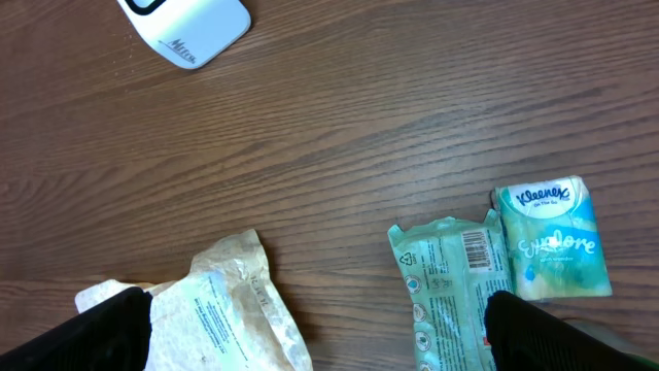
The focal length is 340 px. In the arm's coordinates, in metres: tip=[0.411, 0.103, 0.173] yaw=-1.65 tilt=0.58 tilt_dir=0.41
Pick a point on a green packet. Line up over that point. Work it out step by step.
Green packet: at (449, 251)
Going straight down, the gripper lands at: (391, 247)
Gap right in the picture ≈ 0.040 m
Gap up in the picture ≈ -0.001 m
Picture right, in the arm's axes = (cos(yaw), sin(yaw)) = (cos(-1.65), sin(-1.65)) = (-0.079, -0.997)
Picture up, in the arm's axes = (-sin(yaw), cos(yaw)) = (0.997, -0.079)
Move = gap right × picture right + gap up × picture up = 0.040 × (-0.079, -0.997) + (-0.001) × (0.997, -0.079) = (-0.004, -0.040) m
Goal = tip + move = (0.411, 0.103) + (-0.004, -0.040) = (0.407, 0.063) m
Length of the move = √((-0.004)² + (-0.040)²) = 0.040 m
Lined up before the move (within 0.02 m)? 0.040 ≥ 0.02, so no
